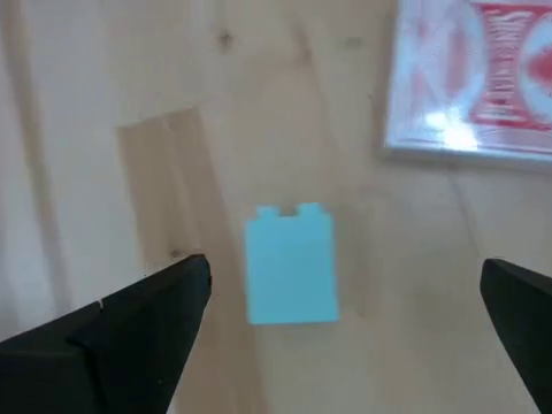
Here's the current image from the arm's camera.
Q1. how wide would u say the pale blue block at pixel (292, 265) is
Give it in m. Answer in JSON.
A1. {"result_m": 0.033}

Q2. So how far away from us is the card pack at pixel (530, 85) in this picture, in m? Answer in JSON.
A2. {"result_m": 0.129}

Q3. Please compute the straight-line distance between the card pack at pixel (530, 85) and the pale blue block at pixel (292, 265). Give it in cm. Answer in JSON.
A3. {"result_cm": 10.5}

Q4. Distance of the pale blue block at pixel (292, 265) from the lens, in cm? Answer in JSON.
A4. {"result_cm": 13.8}

